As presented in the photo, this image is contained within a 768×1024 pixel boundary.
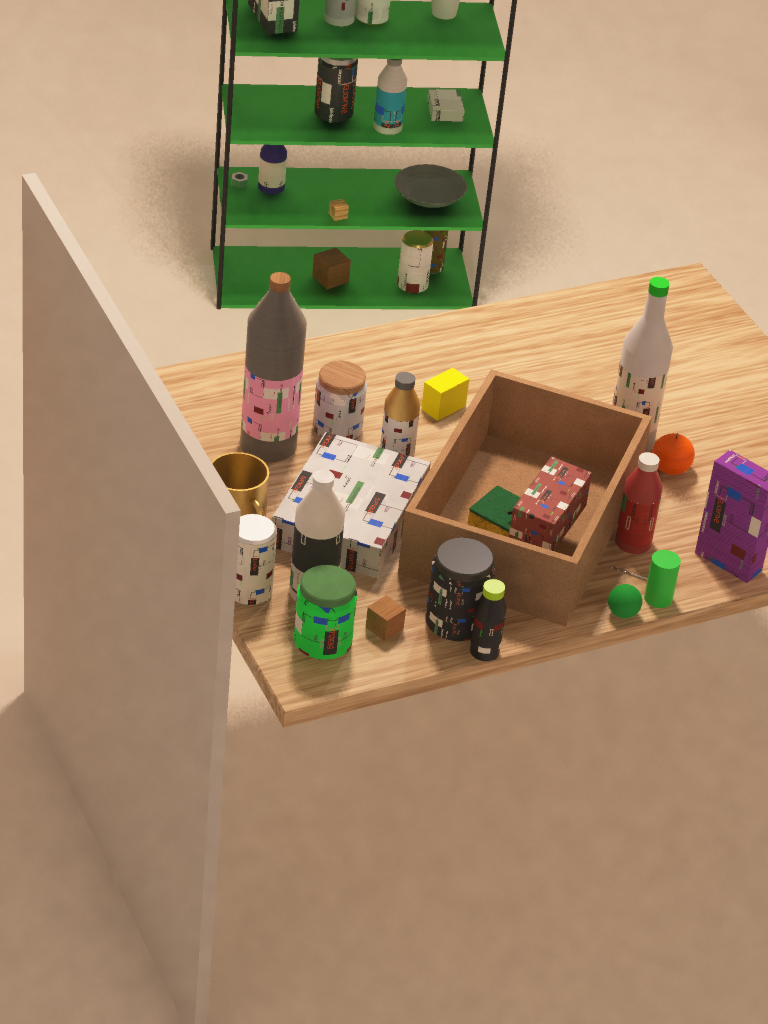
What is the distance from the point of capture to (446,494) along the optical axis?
390.4 centimetres

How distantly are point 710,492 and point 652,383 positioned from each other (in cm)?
24.5

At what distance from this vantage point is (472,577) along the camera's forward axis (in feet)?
11.863

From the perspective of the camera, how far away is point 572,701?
4.573m

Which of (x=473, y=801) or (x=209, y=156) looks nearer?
(x=473, y=801)

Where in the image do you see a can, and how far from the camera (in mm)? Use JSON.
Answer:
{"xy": [255, 559], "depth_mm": 3655}

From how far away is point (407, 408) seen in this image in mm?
3915

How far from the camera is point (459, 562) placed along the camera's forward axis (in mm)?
3630

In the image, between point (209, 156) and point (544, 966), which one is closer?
point (544, 966)

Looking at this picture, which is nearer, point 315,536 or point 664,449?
point 315,536

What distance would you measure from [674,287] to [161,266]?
4.734 feet

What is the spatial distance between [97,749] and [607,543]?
875mm

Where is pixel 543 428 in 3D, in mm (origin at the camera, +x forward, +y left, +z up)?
(4016, -247, 129)

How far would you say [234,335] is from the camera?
532.5 cm

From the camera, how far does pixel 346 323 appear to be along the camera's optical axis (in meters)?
5.391

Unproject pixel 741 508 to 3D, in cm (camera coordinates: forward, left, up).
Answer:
(378.4, -52.1, 0.5)

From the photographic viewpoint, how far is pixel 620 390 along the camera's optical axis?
4006 millimetres

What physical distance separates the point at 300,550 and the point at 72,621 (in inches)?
22.00
